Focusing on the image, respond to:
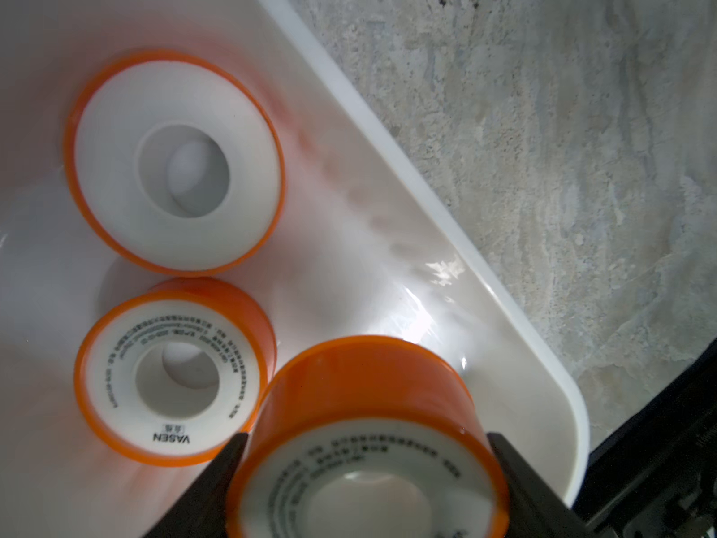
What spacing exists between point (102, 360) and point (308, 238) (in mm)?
93

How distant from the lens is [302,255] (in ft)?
0.49

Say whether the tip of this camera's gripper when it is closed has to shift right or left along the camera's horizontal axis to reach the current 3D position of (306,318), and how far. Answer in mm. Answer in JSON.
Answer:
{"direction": "left", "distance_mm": 30}

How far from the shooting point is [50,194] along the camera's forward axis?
134 mm

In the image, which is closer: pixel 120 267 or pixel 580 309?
pixel 120 267

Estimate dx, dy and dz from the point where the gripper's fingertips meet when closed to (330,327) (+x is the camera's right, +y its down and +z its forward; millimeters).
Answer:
(-18, -23, 63)

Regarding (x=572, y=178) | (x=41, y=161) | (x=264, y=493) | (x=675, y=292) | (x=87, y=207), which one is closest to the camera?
(x=264, y=493)

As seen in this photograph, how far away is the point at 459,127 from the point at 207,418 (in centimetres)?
17.6

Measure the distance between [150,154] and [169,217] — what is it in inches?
0.95

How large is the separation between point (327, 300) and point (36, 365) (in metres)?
0.14

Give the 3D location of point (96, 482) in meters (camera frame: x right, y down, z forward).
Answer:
(-0.136, 0.104, 0.159)

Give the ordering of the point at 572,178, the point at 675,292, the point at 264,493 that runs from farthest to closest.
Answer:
the point at 675,292
the point at 572,178
the point at 264,493

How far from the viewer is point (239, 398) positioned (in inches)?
5.22

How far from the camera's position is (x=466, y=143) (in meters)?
0.16

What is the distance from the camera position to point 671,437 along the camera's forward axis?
21.4 centimetres

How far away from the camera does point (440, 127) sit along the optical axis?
15.3cm

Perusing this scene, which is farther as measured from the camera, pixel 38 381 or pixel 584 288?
pixel 584 288

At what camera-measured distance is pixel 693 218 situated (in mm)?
184

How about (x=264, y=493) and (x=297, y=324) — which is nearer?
(x=264, y=493)

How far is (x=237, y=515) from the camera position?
0.06 m

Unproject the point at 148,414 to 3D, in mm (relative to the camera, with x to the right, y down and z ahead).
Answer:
(-86, 55, 125)

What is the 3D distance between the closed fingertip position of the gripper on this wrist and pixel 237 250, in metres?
0.08

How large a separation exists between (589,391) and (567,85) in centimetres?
17.8

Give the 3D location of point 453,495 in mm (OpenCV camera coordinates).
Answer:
(20, 45, 62)

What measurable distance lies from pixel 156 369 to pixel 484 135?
0.629 feet

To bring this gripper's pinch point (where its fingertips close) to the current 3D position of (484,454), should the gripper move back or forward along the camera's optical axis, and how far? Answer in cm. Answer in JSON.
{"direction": "back", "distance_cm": 3.4}

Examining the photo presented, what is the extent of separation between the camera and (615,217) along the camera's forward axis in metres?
0.18
